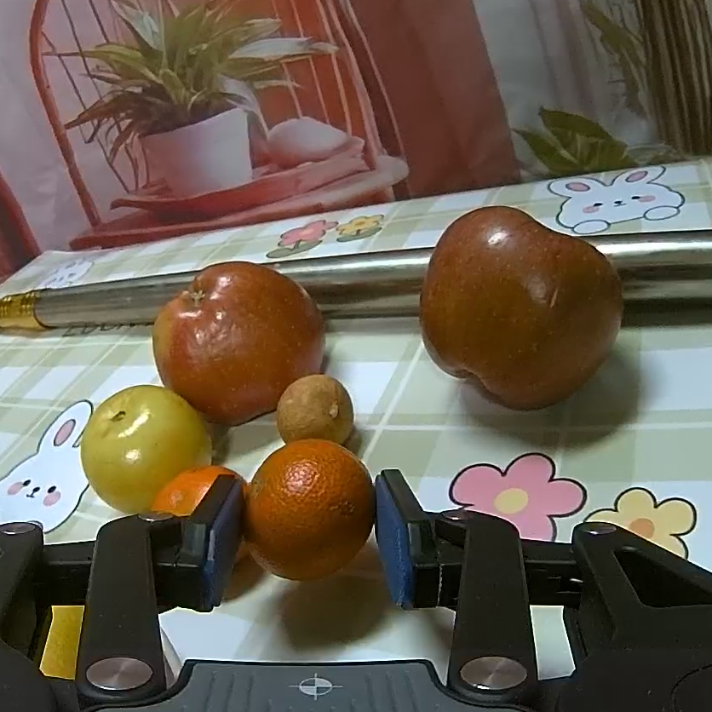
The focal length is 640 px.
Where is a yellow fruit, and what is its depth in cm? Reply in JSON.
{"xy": [144, 457], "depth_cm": 21.9}
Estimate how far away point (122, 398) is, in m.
0.232
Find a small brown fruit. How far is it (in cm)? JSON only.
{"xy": [314, 411], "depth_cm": 22.2}
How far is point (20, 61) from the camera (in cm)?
71.0
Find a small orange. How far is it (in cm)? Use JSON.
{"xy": [309, 506], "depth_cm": 12.9}
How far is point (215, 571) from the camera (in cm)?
9.9
